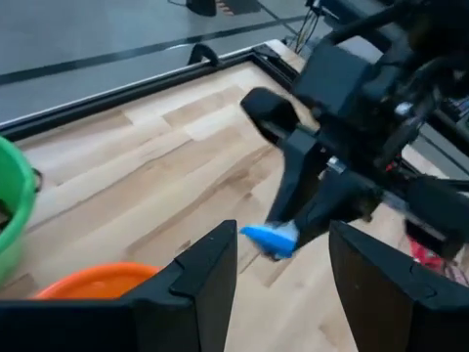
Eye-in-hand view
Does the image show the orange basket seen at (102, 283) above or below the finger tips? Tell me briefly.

In the image, the orange basket seen at (102, 283) is below the finger tips.

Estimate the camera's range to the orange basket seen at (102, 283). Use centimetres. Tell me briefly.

The camera is 26.9 cm from the orange basket.

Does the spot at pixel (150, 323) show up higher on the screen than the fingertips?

No.

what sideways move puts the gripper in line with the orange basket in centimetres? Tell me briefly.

About 14.2 cm to the left, I think.

